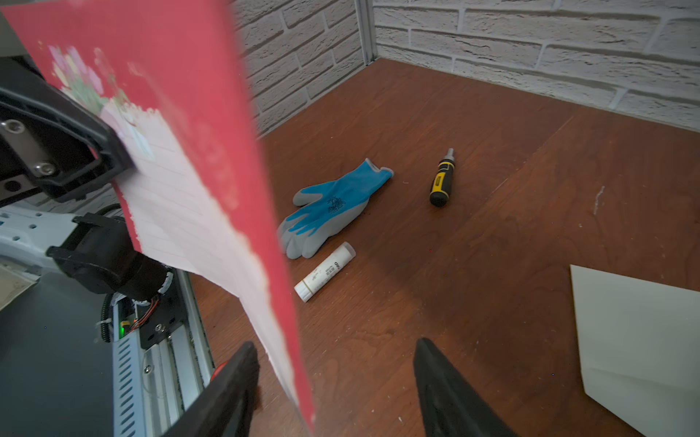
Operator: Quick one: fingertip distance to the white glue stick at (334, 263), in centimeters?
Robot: Distance is 25.4 centimetres.
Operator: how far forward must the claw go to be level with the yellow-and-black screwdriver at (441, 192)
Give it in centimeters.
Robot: Approximately 27.7 centimetres.
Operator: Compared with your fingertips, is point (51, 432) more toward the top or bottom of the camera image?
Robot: Point (51, 432) is nearer the bottom of the camera image than the fingertips.
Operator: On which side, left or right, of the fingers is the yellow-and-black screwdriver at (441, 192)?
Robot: That's right.
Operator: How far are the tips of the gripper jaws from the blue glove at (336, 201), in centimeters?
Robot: Looks like 34.5 centimetres.
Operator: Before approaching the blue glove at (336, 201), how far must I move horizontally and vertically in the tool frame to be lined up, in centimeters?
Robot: The alignment correction needed for the blue glove at (336, 201) in the gripper's own frame is 0.7 centimetres right and 9.0 centimetres down.
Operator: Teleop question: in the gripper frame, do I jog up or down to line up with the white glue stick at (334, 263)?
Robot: For pointing at the white glue stick at (334, 263), the required vertical shift in the gripper's frame is down.
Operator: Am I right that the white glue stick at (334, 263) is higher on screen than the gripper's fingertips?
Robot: Yes.
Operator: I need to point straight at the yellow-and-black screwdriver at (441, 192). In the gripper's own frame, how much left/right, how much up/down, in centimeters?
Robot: Move the gripper 16.2 centimetres right and 5.1 centimetres down.
